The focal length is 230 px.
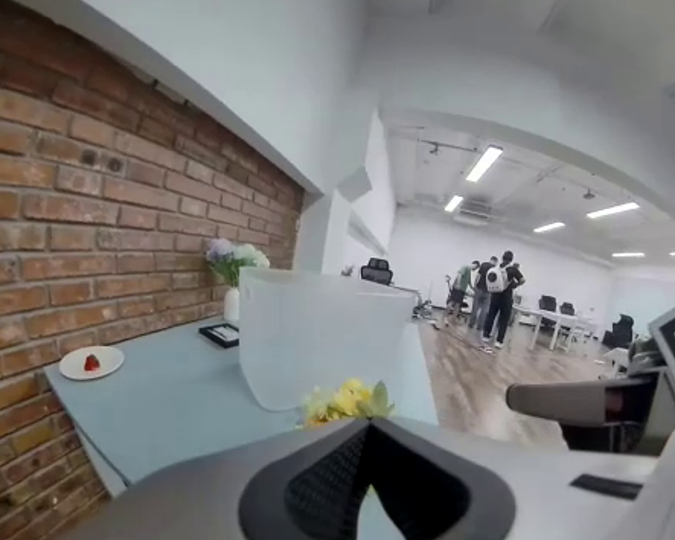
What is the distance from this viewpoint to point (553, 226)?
3.933m

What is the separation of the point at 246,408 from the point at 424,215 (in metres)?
5.409

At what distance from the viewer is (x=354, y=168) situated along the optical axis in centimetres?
133.7

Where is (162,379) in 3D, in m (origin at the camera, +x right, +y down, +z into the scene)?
(-0.360, 0.206, 0.372)

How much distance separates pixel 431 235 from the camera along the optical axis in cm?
500.6

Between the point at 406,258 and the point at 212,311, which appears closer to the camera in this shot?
the point at 212,311

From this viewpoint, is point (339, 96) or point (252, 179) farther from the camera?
point (339, 96)

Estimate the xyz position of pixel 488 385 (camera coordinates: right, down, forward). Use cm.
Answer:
(156.0, 116.0, 187.7)

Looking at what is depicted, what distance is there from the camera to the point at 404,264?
5.137 m

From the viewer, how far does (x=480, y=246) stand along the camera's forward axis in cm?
473.8

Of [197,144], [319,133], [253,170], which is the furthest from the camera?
[319,133]

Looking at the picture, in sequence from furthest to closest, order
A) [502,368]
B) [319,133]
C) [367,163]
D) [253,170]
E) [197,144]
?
[502,368] → [367,163] → [319,133] → [253,170] → [197,144]

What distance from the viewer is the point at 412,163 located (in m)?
3.836

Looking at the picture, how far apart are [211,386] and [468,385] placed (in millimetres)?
2327

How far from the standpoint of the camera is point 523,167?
2.760 metres

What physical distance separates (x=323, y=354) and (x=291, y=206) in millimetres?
1097

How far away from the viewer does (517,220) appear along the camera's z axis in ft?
14.848

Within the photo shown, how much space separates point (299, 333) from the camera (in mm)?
363

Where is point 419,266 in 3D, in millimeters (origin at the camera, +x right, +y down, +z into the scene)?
(1885, -116, 5071)

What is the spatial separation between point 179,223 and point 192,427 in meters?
0.615

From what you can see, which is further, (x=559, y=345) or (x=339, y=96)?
(x=559, y=345)

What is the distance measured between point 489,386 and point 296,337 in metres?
2.417

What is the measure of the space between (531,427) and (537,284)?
4756 mm
